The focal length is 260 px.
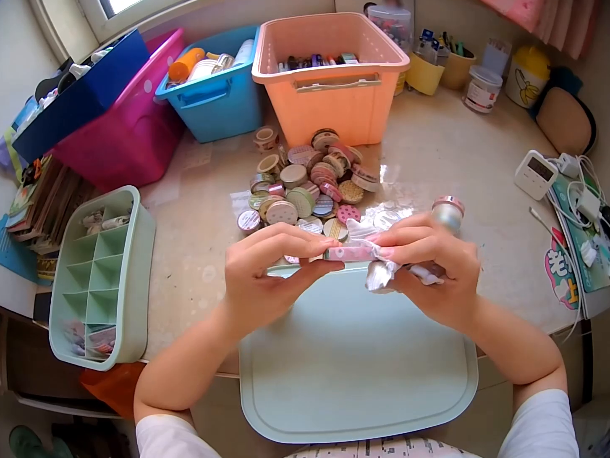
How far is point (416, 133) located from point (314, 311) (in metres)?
0.382

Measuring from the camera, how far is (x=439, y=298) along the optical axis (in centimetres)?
19.8

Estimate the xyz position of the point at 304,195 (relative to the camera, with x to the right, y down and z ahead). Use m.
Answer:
(0.000, -0.045, 0.349)

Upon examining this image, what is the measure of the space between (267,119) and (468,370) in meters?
0.545

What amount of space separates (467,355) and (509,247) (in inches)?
7.65

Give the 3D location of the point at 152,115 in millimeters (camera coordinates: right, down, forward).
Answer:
(-288, -217, 392)

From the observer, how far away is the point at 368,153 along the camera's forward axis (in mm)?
439

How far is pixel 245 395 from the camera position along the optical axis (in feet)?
0.892

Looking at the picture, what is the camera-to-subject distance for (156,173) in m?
0.457

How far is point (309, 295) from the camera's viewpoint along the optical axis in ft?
1.045

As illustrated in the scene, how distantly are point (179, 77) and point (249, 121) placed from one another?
17.2cm

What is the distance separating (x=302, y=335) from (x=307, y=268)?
0.118 meters

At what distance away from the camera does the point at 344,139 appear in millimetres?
412

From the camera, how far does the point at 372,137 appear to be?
1.375 feet

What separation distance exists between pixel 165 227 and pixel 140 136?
174mm

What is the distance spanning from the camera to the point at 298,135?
1.330ft

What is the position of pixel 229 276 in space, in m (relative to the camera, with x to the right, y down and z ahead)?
(-0.063, 0.039, 0.205)

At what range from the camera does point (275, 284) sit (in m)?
0.217
